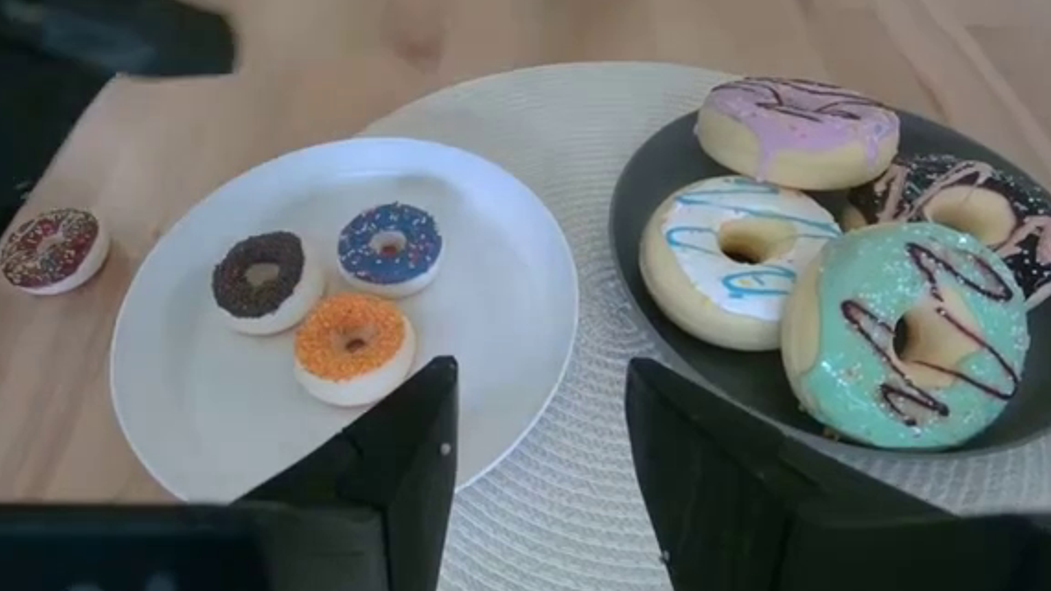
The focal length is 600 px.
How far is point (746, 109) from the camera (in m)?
0.26
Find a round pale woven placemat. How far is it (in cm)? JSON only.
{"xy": [551, 556], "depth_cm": 20.1}
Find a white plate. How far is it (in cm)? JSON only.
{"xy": [219, 418], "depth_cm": 23.1}
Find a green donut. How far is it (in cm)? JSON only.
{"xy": [915, 396], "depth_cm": 19.4}
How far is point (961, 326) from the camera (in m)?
0.20
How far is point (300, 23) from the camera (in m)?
0.42
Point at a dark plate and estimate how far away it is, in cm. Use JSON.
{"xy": [670, 162], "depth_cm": 28.3}
